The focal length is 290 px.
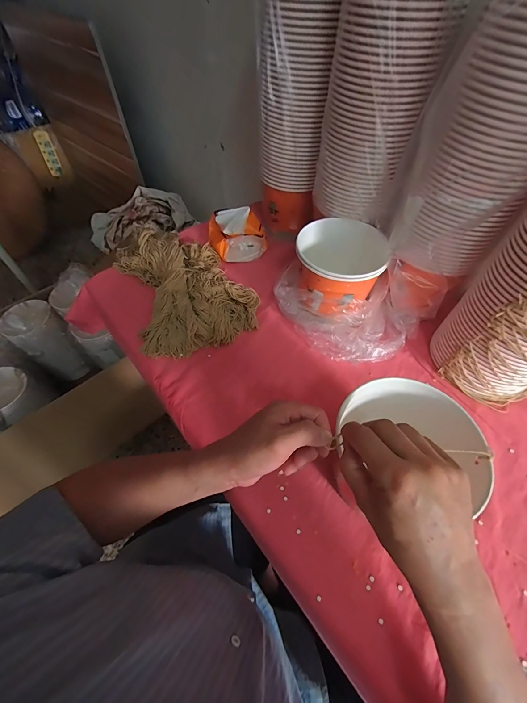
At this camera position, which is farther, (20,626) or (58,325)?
(58,325)

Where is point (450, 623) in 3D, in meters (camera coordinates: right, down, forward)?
(0.137, 0.199, 0.215)

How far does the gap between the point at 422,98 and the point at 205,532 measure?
797 millimetres

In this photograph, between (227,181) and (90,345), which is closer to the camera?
(90,345)

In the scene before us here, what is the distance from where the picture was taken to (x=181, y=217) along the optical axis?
3.826 ft

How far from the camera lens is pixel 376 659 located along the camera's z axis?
0.331m

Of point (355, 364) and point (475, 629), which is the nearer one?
point (475, 629)

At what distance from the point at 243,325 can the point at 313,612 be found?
445mm

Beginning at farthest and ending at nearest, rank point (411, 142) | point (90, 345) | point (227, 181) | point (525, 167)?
1. point (227, 181)
2. point (90, 345)
3. point (411, 142)
4. point (525, 167)

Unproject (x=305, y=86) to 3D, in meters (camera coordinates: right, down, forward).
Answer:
(0.072, -0.453, 0.502)

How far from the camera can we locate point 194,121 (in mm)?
1092

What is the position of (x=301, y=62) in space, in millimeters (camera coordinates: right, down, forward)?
(62, -471, 478)

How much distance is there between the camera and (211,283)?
1.944ft

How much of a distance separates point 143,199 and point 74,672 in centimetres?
127.6

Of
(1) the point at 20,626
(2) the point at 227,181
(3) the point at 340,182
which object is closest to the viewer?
(1) the point at 20,626

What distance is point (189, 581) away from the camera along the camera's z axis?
1.120ft

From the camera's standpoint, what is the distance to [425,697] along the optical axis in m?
0.307

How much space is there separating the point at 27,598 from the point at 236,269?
62.2 centimetres

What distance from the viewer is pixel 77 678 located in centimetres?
20.2

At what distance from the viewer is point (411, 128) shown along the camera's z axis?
1.429 feet

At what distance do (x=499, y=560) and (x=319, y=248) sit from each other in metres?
0.563

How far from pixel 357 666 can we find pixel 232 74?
1480 millimetres

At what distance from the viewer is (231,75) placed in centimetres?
100.3
